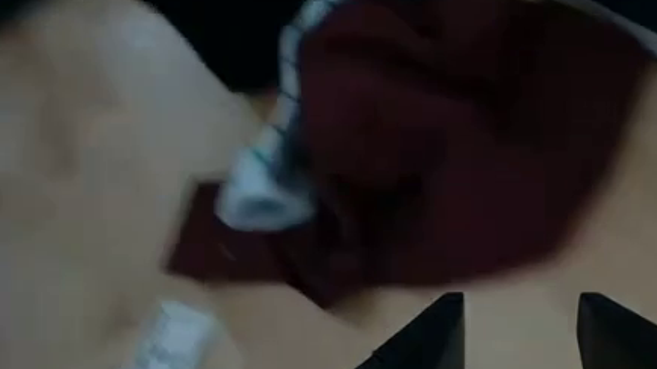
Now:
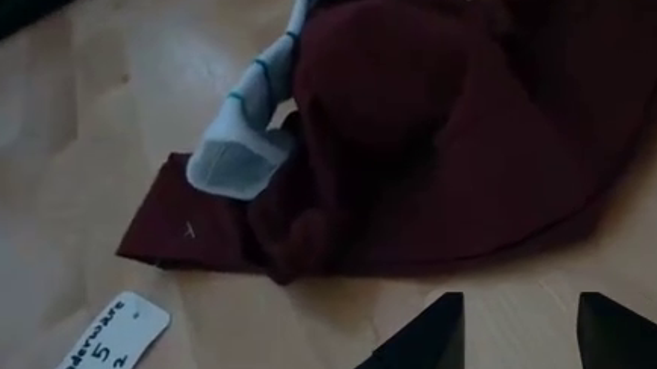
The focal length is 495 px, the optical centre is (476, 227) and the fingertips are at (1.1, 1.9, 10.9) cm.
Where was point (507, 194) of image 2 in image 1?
[494, 223]
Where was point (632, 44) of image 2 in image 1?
[584, 89]
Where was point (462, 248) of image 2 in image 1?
[459, 265]
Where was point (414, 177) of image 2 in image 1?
[415, 208]
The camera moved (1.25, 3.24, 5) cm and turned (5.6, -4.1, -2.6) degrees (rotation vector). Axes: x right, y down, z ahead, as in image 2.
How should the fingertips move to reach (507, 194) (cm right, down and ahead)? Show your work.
Same point in image 1: (494, 223)
Lens distortion: small
Without the rotation = (494, 223) rotated by (-5.6, 4.1, 2.6) degrees = (529, 273)
Disparity in y = 273 - 194 = 79 px
Pixels from centre = 273 - 227 = 46 px
Depth = (focal length × move down - pixels from centre × move ahead) / disparity = (495 × 3.24 - 46 × 5) / 79 = (1603.8 - 230) / 79 = 1373.8 / 79 = 17.4 cm
Right of the camera = (x - centre x) × depth / focal length = (507 - 476) × 17.4 / 495 = 1.1 cm
Down from the camera = (y - centre y) × depth / focal length = (194 - 227) × 17.4 / 495 = -1.2 cm
From the fingertips = (right, down, depth) - fingertips = (1.1, -1.2, 17.4) - (1.1, 1.9, 10.9) = (0.0, -3.1, 6.5) cm
Between the fingers? no
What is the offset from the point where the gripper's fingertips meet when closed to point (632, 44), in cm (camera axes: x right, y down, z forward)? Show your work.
Same point in image 1: (584, 89)
Lens distortion: small
Without the rotation = (584, 89) rotated by (-5.6, 4.1, 2.6) degrees = (624, 144)
Disparity in y = 144 - 44 = 100 px
Pixels from centre = 144 - 227 = -83 px
Depth = (focal length × move down - pixels from centre × move ahead) / disparity = (495 × 3.24 - (-83) × 5) / 100 = (1603.8 - (-415)) / 100 = 2018.8 / 100 = 20.2 cm
Right of the camera = (x - centre x) × depth / focal length = (632 - 476) × 20.2 / 495 = 6.4 cm
Down from the camera = (y - centre y) × depth / focal length = (44 - 227) × 20.2 / 495 = -7.5 cm
From the fingertips = (right, down, depth) - fingertips = (6.4, -7.5, 20.2) - (1.1, 1.9, 10.9) = (5.3, -9.4, 9.3) cm
Between the fingers? no
